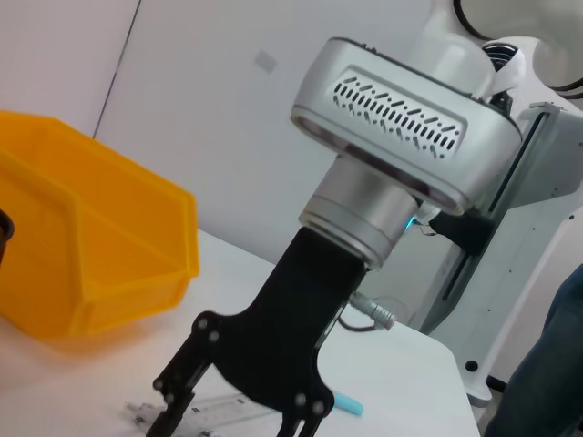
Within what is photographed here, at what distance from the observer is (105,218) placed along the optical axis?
0.527 m

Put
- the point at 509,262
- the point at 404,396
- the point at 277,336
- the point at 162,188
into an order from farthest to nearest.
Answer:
the point at 509,262 → the point at 404,396 → the point at 162,188 → the point at 277,336

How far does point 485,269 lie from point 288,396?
1.793 m

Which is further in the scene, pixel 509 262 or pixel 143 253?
pixel 509 262

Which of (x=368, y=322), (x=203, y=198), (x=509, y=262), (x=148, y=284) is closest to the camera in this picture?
(x=148, y=284)

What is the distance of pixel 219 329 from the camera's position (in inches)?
12.30

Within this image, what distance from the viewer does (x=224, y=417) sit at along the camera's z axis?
41.0 centimetres

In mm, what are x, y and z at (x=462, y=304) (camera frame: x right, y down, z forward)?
(629, 298, 1985)

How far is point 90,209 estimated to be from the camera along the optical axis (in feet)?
1.748

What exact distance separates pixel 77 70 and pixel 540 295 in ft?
7.859

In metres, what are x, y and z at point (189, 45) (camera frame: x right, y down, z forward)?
(-0.137, -0.253, 0.804)

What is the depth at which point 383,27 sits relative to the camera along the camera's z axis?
772 mm

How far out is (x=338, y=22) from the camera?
30.58 inches

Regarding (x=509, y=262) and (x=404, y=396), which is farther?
(x=509, y=262)

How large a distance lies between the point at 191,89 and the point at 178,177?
13.3 centimetres

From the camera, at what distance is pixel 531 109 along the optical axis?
1965 mm

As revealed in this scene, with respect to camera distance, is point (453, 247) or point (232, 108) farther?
point (453, 247)

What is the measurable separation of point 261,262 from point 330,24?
349 mm

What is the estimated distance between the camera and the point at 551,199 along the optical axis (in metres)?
1.868

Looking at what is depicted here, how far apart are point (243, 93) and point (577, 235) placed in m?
2.173

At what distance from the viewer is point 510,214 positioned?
1920mm

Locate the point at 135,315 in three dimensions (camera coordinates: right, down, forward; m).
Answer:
(-0.119, 0.075, 0.441)

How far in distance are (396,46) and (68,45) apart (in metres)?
0.433
